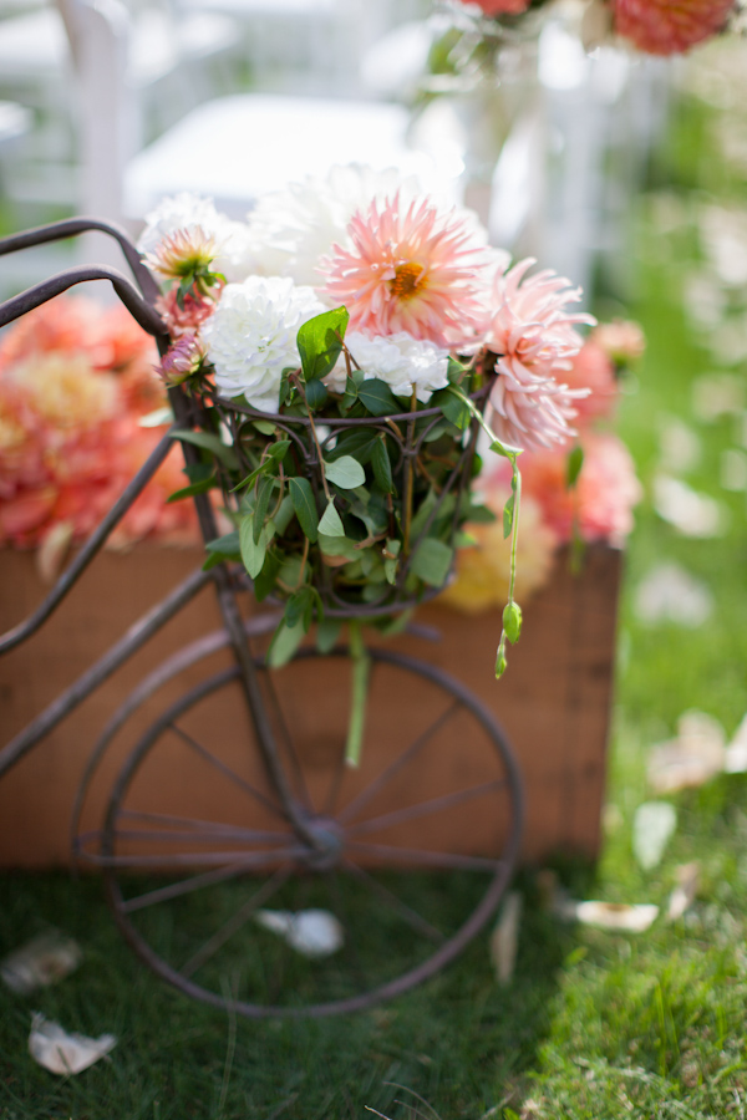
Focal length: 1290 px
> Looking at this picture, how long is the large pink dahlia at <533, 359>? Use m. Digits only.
0.107
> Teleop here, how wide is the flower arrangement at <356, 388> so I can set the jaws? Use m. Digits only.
0.251
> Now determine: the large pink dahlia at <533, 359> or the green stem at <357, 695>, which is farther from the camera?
green stem
